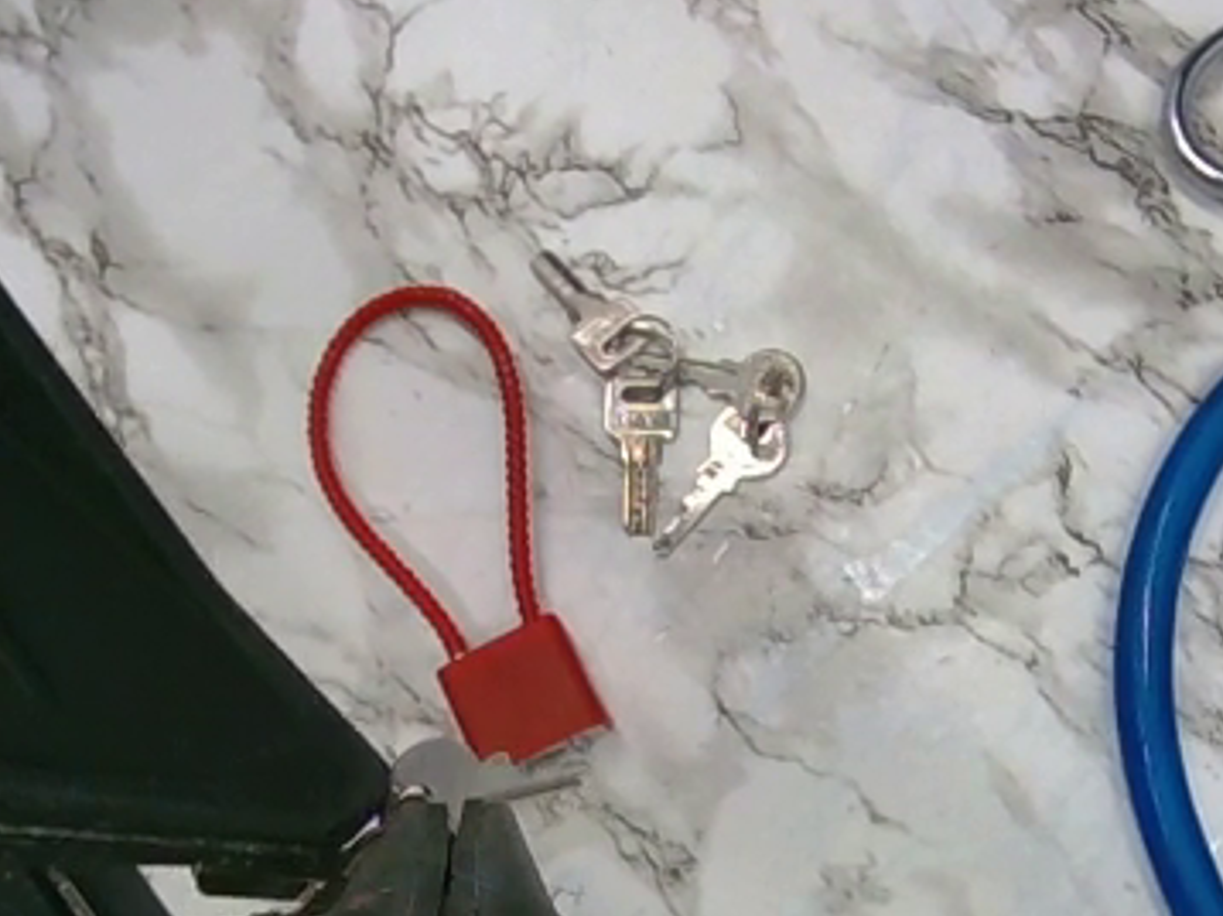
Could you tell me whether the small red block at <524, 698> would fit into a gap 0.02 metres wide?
No.
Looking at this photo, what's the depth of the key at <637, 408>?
0.345 metres.
